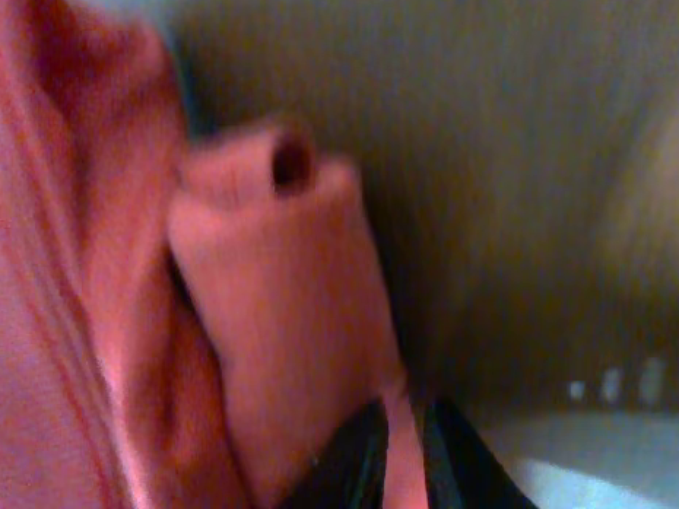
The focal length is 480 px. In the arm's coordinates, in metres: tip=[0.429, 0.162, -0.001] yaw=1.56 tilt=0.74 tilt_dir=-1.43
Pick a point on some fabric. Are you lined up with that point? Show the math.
Fabric: pixel (111, 429)
Spot straight below the gripper: (409, 413)
Error right in the image ~ -0.030 m
Error up in the image ~ 0.009 m (measured in the arm's xy plane; from this camera angle, the point appears below the landing spot)
Image right, in the arm's axes = (cos(yaw), sin(yaw)) = (cos(1.56), sin(1.56)) = (0.011, 1.000)
Image up, in the arm's axes = (-sin(yaw), cos(yaw)) = (-1.000, 0.011)
Move = error right * image right + error up * image up = -0.030 * (0.011, 1.000) + 0.009 * (-1.000, 0.011) = (-0.009, -0.030) m
Goal = tip + move = (0.429, 0.162) + (-0.009, -0.030) = (0.420, 0.132) m
Length of the move = sqrt((-0.009)**2 + (-0.030)**2) = 0.031 m
Lined up (within 0.02 m)? 0.031 >= 0.02, so no
